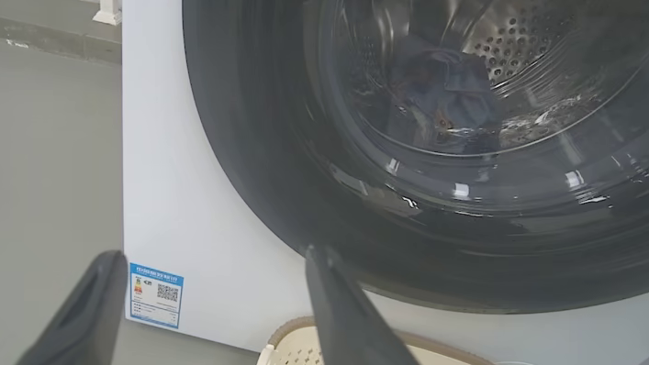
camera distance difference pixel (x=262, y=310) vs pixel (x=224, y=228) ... 7 centimetres
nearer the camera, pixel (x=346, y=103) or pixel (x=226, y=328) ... pixel (x=346, y=103)
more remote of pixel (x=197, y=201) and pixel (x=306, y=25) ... pixel (x=197, y=201)
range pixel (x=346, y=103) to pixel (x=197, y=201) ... 17 centimetres
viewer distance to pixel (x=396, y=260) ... 40 centimetres
